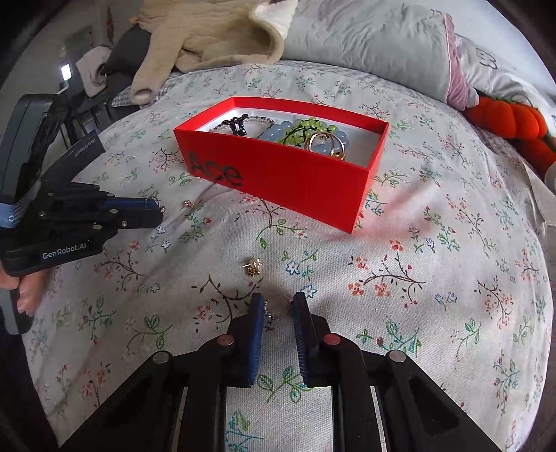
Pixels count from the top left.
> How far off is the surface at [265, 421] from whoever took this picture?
The depth is 80 millimetres.
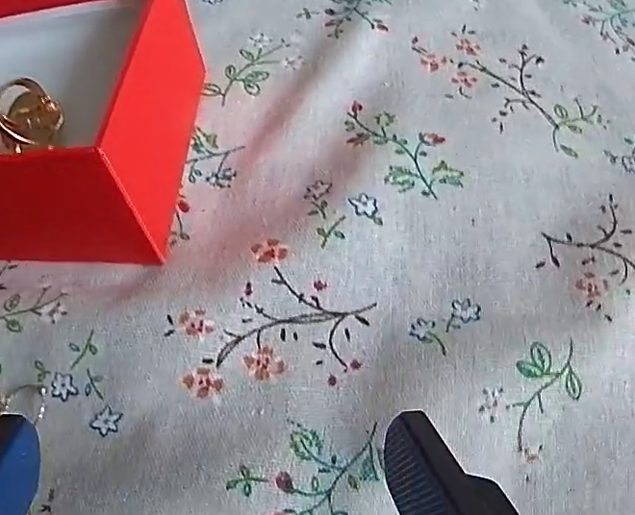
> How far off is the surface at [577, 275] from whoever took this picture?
The depth is 177 millimetres.
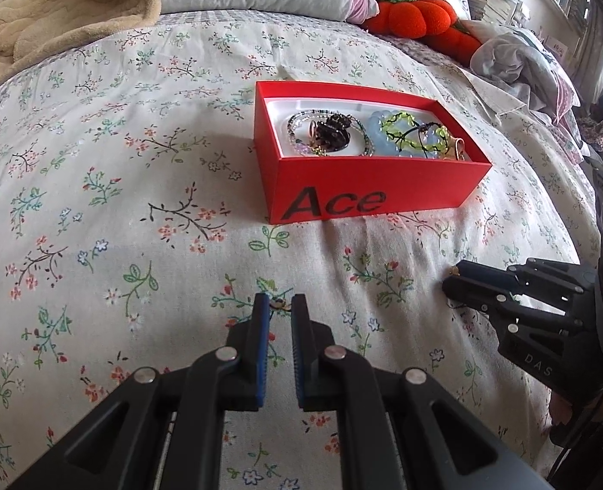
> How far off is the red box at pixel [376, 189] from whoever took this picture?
The depth is 162 millimetres.
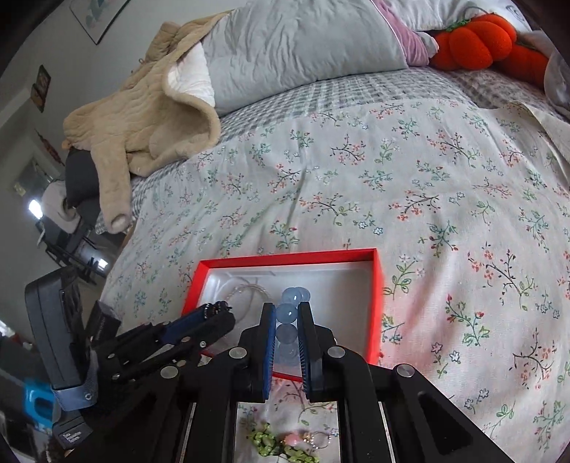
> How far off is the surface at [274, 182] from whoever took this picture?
The depth is 366 millimetres.
